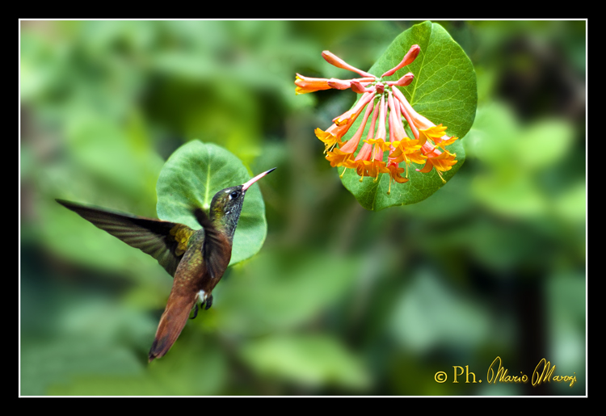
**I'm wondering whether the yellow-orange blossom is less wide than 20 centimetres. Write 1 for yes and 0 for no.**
1

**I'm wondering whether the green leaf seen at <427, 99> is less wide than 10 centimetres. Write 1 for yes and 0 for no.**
1

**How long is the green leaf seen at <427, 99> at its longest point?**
I'd guess 7.9 centimetres.

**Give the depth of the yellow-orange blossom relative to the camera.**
Around 25.9 centimetres.

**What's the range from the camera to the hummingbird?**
28.0 centimetres or so.

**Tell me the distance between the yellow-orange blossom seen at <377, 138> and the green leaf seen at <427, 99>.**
~3.7 centimetres

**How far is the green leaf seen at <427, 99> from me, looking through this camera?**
About 27.9 centimetres from the camera.

